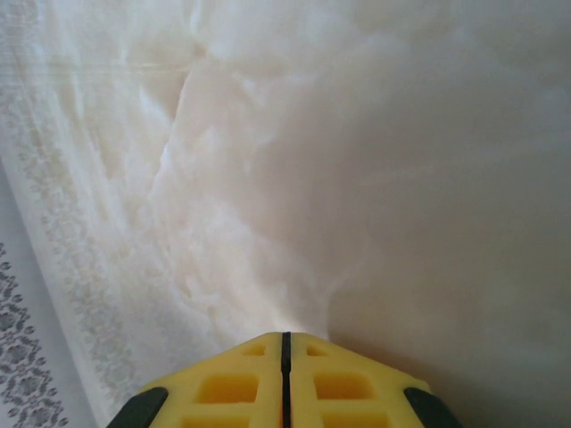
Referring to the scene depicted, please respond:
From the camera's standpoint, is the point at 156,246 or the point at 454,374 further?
the point at 156,246

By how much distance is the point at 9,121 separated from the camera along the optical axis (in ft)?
1.279

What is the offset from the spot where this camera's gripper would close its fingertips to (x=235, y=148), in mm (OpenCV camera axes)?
(-15, -55, 7)

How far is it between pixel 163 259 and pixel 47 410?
0.651 metres

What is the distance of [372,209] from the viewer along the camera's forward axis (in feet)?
0.237

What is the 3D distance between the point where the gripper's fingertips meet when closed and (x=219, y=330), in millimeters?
56

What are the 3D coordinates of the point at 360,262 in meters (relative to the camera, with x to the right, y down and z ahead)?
(0.017, 0.010, 0.079)

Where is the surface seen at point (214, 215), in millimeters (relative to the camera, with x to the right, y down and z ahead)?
(-24, -1, 119)

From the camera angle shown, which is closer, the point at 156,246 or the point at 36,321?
the point at 156,246

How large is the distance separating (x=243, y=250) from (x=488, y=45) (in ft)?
0.273

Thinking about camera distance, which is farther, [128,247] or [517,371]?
[128,247]

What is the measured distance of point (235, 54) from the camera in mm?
89

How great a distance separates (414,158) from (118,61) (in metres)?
0.131

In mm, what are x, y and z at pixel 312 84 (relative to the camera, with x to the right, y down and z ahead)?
(6, -28, 74)

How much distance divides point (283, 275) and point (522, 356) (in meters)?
0.059

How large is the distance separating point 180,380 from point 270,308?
46mm

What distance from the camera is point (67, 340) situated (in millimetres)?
583

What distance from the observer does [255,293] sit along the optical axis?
11.4 cm

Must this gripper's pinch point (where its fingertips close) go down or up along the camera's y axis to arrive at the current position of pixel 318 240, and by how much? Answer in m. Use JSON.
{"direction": "up", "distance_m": 0.030}

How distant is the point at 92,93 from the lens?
17.2 centimetres

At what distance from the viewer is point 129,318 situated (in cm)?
24.1

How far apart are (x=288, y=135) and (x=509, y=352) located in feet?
0.204

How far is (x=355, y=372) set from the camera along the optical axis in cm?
7.0

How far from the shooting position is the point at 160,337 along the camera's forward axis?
20.2 centimetres

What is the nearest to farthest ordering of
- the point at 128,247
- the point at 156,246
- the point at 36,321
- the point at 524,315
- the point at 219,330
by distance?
the point at 524,315
the point at 219,330
the point at 156,246
the point at 128,247
the point at 36,321

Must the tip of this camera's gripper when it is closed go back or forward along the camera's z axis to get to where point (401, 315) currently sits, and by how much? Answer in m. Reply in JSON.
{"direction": "back", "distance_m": 0.019}

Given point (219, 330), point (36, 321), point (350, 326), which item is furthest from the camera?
point (36, 321)
